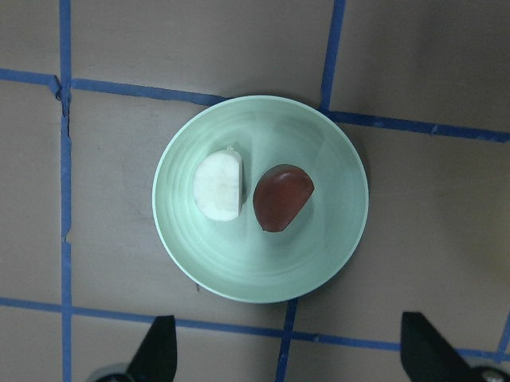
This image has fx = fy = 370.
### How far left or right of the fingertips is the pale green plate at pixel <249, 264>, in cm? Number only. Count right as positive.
-2.2

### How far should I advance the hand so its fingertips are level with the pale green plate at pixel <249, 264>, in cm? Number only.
21.6

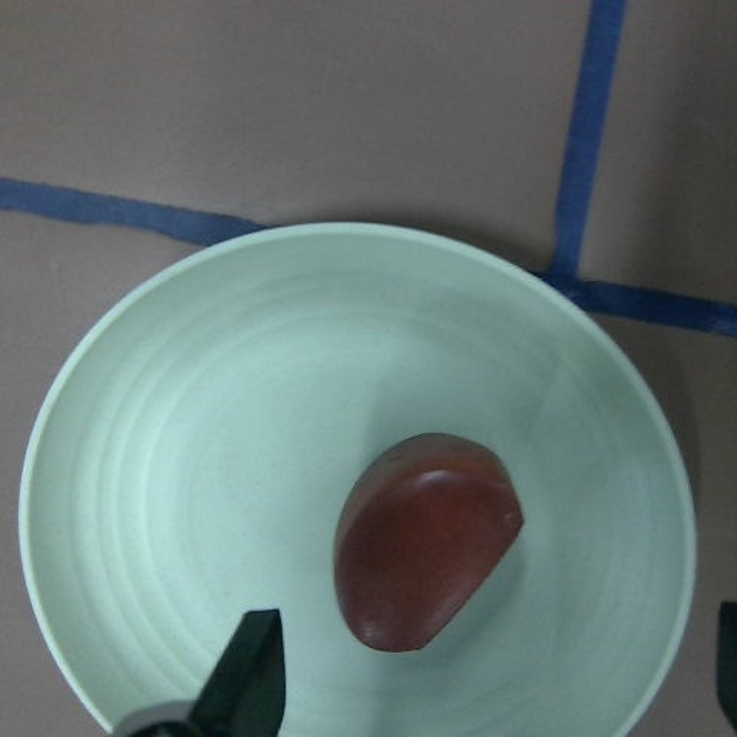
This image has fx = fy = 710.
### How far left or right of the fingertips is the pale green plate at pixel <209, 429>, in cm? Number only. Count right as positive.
-8.3

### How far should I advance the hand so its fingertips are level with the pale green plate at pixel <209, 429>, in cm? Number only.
6.1

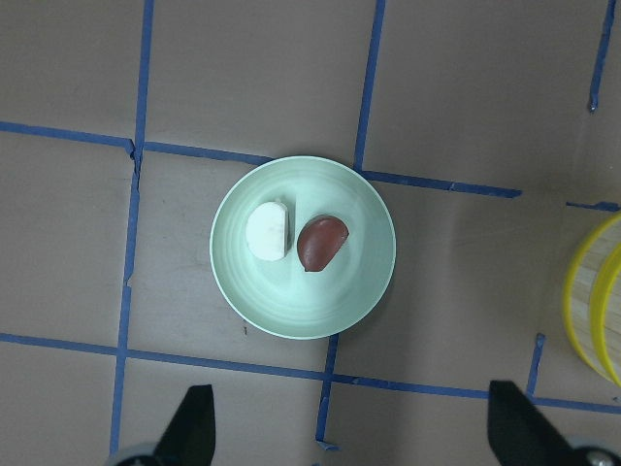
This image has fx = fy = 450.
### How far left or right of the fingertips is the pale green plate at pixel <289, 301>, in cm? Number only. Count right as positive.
-4.2

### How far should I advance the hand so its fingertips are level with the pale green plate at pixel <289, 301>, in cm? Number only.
34.8

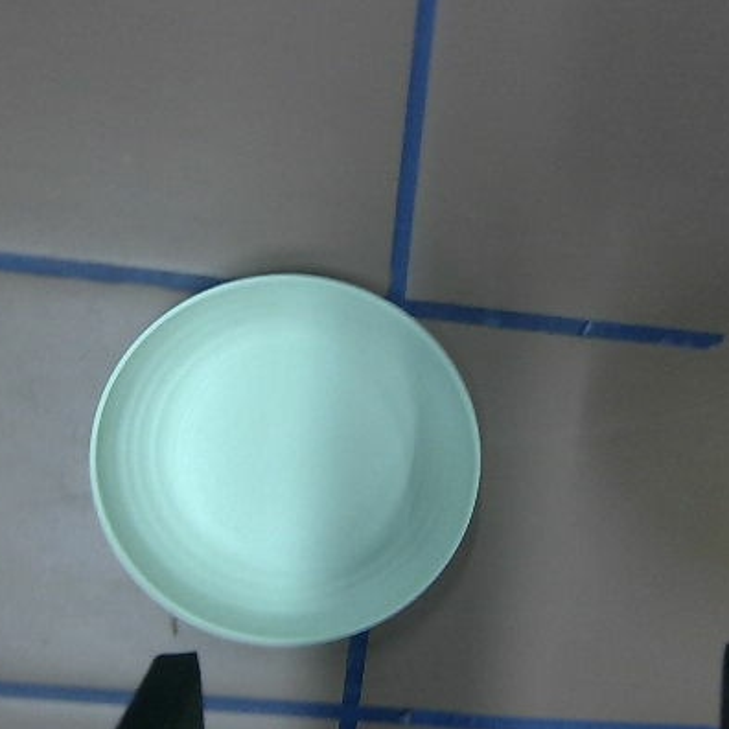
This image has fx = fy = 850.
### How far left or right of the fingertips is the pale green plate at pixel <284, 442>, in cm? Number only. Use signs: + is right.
-7.4

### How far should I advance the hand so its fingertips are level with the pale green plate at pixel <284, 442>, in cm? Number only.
31.6

